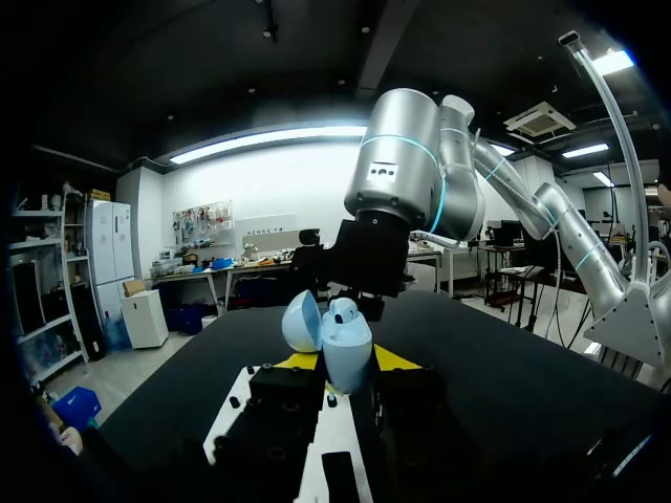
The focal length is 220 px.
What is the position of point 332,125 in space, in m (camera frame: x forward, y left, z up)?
(2.449, 0.233, 1.792)

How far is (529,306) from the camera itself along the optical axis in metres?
2.056

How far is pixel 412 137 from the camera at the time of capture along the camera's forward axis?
20.1 cm

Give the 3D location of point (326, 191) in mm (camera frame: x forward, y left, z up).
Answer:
(3012, 346, 1032)

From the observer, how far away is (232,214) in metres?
2.857

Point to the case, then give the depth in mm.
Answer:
(348, 351), 99 mm

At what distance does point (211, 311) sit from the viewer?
2466 mm

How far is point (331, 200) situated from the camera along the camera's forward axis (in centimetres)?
302.6

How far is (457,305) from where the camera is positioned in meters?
0.533

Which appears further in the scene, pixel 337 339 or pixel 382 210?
pixel 382 210

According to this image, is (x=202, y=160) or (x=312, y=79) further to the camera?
(x=202, y=160)

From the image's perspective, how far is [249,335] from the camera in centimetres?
43.9

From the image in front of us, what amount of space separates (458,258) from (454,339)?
3.331 m

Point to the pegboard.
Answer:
(236, 410)

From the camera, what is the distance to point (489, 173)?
542mm

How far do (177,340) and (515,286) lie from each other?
14.422 ft

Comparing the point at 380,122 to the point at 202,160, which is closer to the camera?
the point at 380,122

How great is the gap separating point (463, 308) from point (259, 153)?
11.168 feet

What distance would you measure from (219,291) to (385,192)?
3.179 metres
